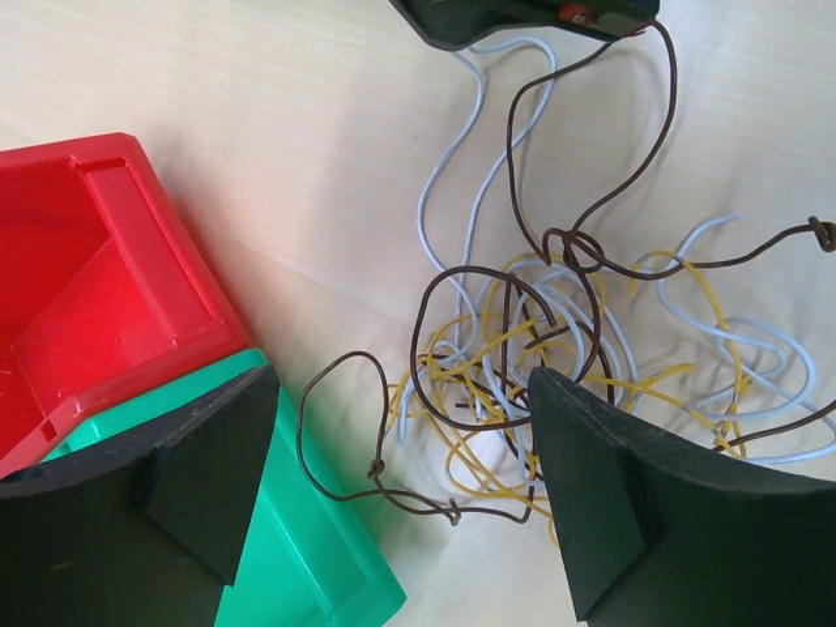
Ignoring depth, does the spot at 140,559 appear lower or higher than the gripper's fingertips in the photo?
lower

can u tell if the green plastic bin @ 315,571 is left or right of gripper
left

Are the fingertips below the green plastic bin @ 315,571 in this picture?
no

